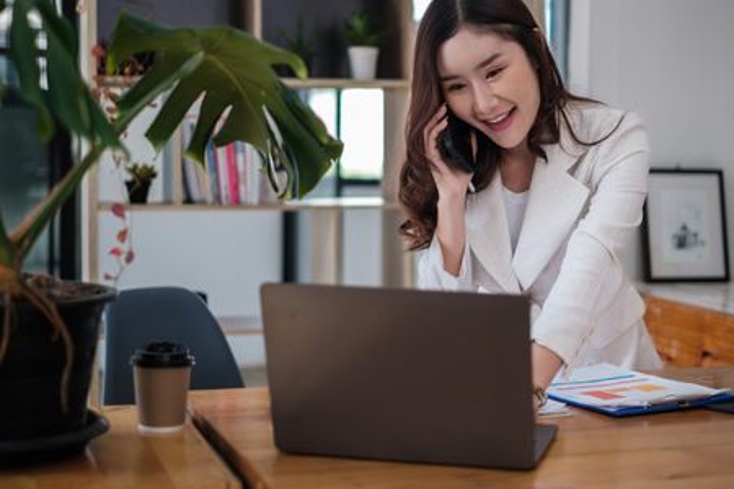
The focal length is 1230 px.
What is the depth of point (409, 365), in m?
1.57
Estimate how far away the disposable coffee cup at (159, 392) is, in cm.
179.6
